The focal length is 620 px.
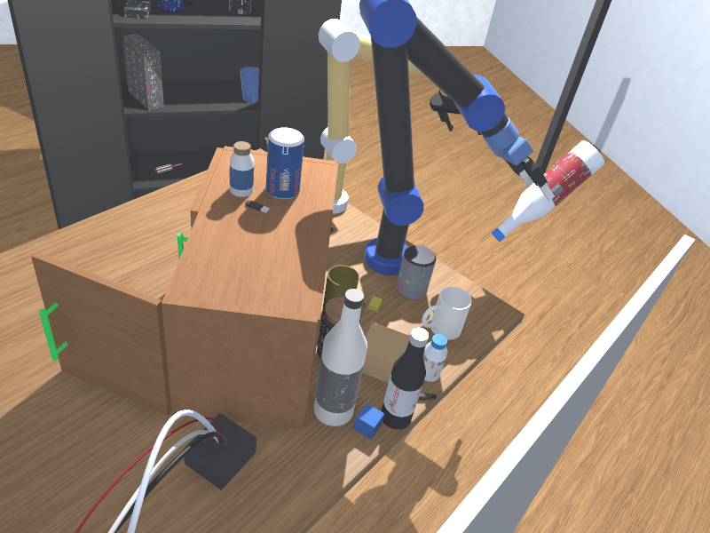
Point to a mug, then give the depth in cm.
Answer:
(448, 315), 131.8 cm

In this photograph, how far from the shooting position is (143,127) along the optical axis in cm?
246.3

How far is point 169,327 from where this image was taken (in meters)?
0.978

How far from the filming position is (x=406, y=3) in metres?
1.079

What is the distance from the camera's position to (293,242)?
1098 mm

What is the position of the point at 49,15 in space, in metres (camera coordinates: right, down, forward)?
(-0.836, -0.685, 1.696)

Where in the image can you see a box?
[383, 351]

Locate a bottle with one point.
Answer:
(342,364)

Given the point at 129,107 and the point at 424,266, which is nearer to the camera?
the point at 424,266

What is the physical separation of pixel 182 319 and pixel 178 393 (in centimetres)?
18.8

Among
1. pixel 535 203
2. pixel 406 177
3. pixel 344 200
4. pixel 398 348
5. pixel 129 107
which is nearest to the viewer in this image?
pixel 398 348

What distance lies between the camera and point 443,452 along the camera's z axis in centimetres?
203.4

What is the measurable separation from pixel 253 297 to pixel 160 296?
1.477ft

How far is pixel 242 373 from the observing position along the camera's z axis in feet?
3.426

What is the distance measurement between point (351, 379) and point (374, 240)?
1.761 feet

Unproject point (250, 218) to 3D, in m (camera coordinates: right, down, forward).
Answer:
(-0.190, -0.087, 1.132)

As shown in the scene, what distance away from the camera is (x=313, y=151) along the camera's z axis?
243.6cm

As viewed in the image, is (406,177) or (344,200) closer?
(406,177)

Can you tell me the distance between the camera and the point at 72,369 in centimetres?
114.9

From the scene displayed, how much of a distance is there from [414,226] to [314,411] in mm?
1886
